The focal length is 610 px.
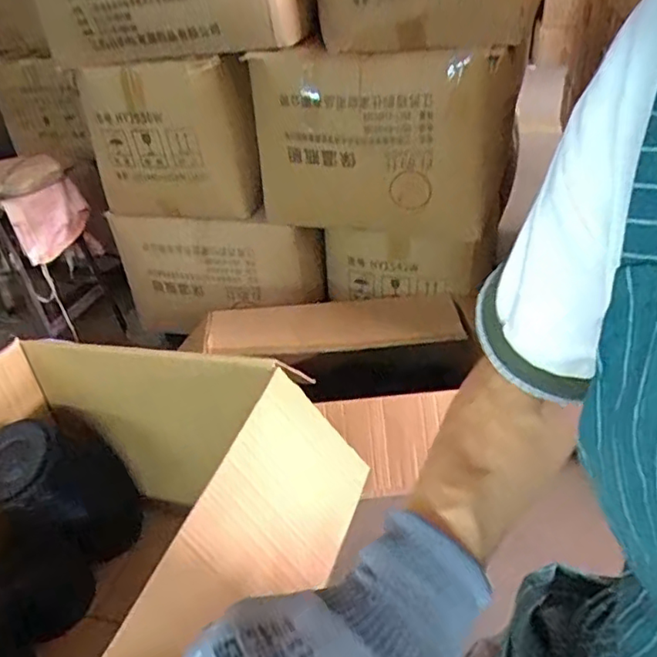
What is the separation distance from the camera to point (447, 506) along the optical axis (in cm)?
29.4

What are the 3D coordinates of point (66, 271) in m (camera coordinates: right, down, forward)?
(-0.933, -0.202, 2.162)

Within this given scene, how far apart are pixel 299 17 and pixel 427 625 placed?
4.625ft

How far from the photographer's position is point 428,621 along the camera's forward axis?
0.812 ft

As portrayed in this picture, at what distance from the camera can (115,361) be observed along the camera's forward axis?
2.792 feet

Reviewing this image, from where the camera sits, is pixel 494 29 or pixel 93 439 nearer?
pixel 93 439

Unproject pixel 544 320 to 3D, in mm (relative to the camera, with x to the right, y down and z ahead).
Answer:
(111, -4, 311)

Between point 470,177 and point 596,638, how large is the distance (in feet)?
4.074

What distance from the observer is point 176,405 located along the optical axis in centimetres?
96.0

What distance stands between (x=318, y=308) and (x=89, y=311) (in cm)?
83.7

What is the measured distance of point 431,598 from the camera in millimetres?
254

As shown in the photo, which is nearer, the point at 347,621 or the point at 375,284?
the point at 347,621

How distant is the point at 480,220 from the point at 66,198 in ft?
4.199

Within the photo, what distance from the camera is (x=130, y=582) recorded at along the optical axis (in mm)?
945

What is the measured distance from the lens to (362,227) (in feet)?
5.490

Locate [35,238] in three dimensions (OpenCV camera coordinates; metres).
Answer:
(-0.884, -0.271, 1.827)

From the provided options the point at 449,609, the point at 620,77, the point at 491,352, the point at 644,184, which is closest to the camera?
the point at 644,184

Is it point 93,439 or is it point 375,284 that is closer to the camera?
point 93,439

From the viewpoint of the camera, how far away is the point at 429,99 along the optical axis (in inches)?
52.71

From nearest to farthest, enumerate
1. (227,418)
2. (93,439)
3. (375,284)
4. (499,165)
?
1. (93,439)
2. (227,418)
3. (499,165)
4. (375,284)

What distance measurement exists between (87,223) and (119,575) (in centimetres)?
141.0

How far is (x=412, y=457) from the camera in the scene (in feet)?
4.433

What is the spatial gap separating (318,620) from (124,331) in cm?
203.6
